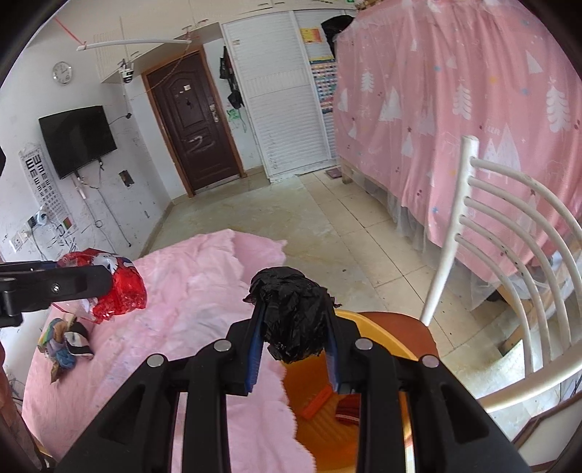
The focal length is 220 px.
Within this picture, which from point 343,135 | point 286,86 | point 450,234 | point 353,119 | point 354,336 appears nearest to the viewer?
point 354,336

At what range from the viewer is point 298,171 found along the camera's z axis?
2501mm

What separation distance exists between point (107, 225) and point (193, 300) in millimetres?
1904

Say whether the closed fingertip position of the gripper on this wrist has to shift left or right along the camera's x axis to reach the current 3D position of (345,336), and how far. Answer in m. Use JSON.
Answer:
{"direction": "right", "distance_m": 0.020}

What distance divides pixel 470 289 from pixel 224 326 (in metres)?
1.008

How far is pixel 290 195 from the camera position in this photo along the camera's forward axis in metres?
2.128

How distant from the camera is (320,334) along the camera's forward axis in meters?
0.093

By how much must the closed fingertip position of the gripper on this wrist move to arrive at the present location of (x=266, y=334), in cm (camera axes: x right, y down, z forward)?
(-1.3, 0.4, -3.1)

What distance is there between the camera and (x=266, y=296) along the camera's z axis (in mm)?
108

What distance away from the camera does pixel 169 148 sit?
8.079 feet

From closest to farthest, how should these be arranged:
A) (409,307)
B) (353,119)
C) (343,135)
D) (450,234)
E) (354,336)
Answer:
(354,336), (450,234), (409,307), (353,119), (343,135)

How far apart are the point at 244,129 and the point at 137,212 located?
167.4 centimetres

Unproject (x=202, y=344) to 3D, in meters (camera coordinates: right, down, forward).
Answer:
(-0.085, 0.092, 0.187)

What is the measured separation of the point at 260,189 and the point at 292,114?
0.921 metres

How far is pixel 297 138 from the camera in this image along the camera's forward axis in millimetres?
2275

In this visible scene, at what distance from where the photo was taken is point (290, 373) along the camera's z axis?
352 millimetres

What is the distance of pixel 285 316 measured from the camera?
0.329 ft

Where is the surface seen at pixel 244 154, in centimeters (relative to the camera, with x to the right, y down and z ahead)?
(-64.7, -127.4, 280.5)

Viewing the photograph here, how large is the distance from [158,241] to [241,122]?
1792mm

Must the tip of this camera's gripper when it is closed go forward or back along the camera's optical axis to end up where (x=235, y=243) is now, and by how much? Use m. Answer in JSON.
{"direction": "forward", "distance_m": 0.197}

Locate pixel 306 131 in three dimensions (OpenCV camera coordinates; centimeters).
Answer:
(15.9, -129.8, 223.7)

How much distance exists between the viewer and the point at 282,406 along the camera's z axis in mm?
161

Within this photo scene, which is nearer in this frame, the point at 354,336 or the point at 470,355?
the point at 354,336

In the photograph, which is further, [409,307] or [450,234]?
[409,307]

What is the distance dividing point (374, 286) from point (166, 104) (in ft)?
10.265

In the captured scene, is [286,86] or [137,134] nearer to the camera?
[286,86]

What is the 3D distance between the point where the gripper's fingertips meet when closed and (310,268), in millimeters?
1198
